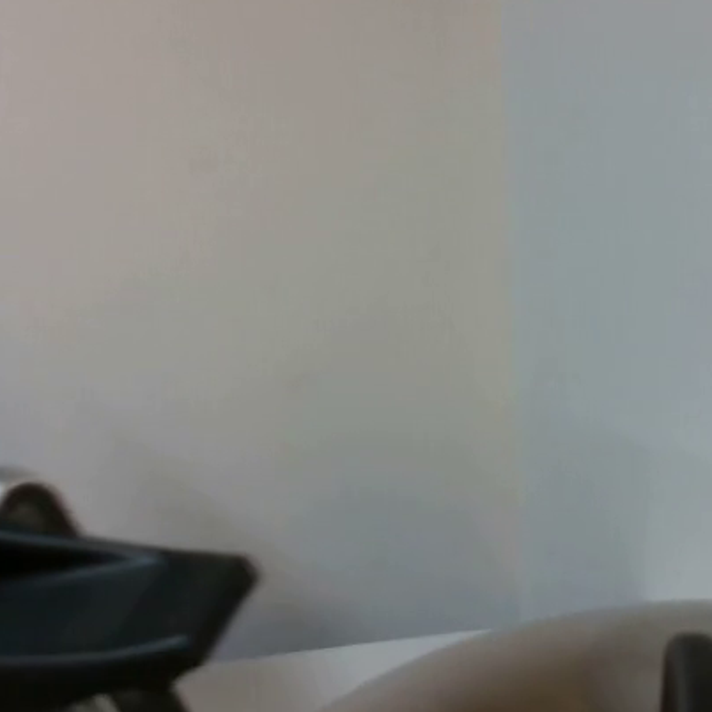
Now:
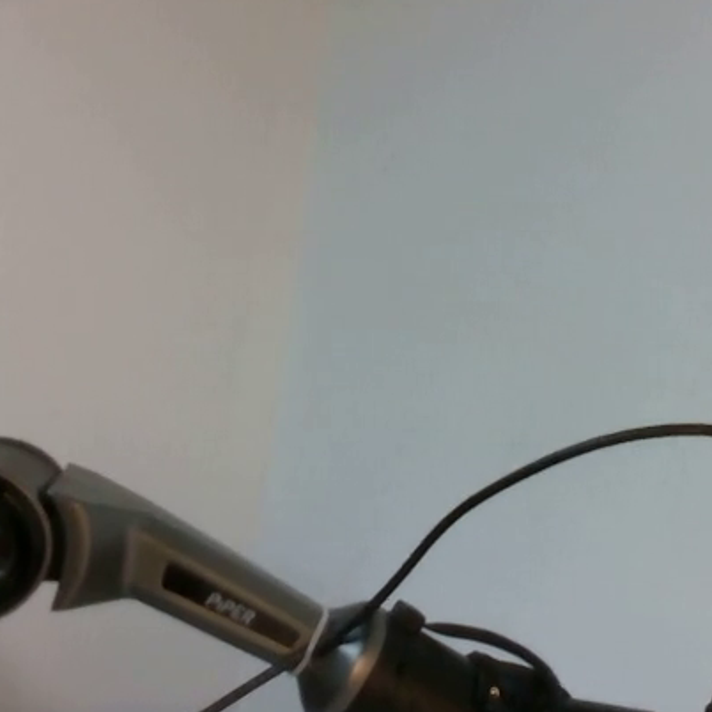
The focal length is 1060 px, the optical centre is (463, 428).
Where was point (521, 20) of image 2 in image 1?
out of view
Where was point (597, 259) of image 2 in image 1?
out of view
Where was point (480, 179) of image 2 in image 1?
out of view
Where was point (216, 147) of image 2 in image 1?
out of view
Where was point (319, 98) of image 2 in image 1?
out of view
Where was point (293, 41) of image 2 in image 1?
out of view
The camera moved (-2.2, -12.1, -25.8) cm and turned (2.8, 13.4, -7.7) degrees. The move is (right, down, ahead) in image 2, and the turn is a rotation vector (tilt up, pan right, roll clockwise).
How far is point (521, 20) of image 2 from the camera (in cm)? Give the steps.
Match in image 1: out of view, so can't triangulate
Depth: about 104.3 cm
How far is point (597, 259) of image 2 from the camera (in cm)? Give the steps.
Match in image 1: out of view, so can't triangulate
Depth: about 94.8 cm
